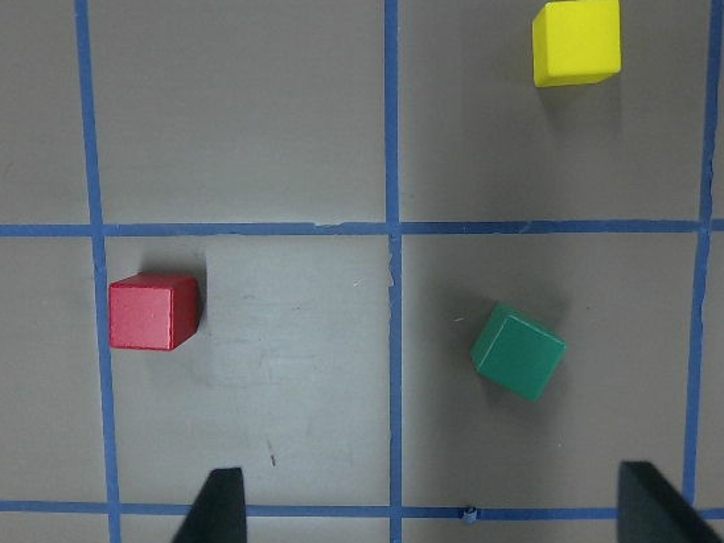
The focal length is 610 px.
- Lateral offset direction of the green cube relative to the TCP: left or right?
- right
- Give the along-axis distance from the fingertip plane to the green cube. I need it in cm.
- approximately 28.0 cm
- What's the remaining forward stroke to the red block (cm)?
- approximately 28.8 cm
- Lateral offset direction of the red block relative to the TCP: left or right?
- left
